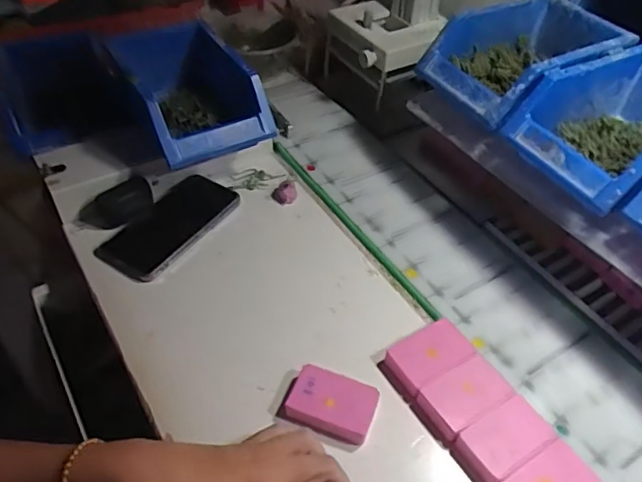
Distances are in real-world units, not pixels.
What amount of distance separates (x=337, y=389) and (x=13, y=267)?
61.6cm

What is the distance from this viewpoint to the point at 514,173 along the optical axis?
20.15 inches

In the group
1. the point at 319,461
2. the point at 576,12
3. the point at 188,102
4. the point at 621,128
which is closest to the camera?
the point at 319,461

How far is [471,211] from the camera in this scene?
0.624 metres

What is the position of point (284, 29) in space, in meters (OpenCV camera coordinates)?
(-0.056, -0.326, 0.848)

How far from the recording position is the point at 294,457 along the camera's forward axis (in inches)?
14.98

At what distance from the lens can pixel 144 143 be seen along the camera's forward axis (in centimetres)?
58.7

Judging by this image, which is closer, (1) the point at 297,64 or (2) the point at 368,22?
(2) the point at 368,22

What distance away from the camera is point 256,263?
0.566m

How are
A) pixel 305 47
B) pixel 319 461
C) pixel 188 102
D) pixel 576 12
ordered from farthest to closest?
pixel 305 47 → pixel 188 102 → pixel 576 12 → pixel 319 461

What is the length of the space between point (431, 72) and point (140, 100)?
29.7 centimetres

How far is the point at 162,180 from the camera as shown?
62.0cm

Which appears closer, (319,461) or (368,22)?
(319,461)

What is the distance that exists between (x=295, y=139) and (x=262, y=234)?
15.3 centimetres

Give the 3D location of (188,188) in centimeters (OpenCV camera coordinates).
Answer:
(-15.2, -6.0, 62.7)

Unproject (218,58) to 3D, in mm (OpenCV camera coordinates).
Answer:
(-120, -212, 637)

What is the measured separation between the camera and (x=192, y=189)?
0.623m

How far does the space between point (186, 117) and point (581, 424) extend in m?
0.506

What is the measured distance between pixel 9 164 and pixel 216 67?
0.331m

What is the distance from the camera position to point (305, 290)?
1.760 feet

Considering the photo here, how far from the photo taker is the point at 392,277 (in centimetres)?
55.8

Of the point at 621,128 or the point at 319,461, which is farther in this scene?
the point at 621,128

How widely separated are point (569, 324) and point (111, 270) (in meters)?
0.447
